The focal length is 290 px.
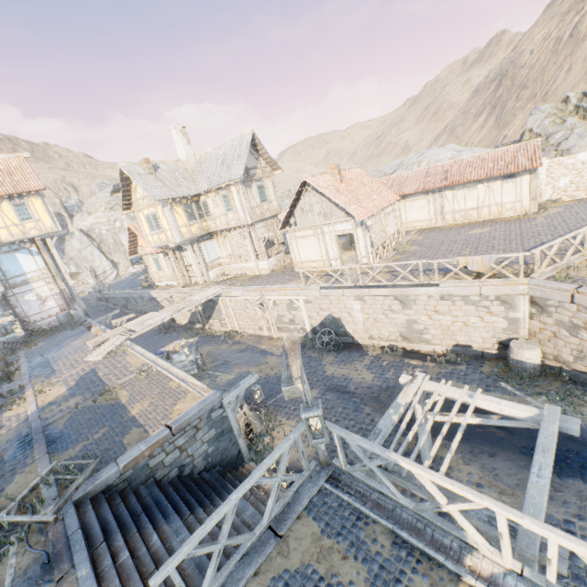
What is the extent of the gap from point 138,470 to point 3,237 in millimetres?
22061

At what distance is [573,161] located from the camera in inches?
790

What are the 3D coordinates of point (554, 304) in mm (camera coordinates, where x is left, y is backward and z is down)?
(-9155, -10297, 402)

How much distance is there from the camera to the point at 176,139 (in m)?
23.3

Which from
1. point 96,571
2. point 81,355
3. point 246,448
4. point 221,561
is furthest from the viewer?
point 81,355

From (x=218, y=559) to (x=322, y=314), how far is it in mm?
13085

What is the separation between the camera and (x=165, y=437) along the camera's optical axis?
8.19 metres

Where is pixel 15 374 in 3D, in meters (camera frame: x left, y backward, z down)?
(14.80, -15.60, 4.31)

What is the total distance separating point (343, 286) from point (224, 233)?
12458mm

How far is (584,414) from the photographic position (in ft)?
30.0

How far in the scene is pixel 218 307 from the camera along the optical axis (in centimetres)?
2208

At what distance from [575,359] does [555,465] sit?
14.0ft

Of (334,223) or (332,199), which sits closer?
(332,199)

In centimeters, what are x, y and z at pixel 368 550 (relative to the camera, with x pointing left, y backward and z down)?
(-113, -445, 390)

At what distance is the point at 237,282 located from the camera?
22719mm

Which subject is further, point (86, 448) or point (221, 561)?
point (86, 448)

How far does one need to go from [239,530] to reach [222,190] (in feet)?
65.2

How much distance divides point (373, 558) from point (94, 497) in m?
6.70

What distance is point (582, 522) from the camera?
6723 mm

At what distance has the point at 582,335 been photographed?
386 inches

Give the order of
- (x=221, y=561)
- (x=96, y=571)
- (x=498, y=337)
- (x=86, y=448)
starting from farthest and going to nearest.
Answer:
(x=498, y=337), (x=86, y=448), (x=221, y=561), (x=96, y=571)

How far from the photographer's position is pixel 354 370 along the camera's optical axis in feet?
46.4
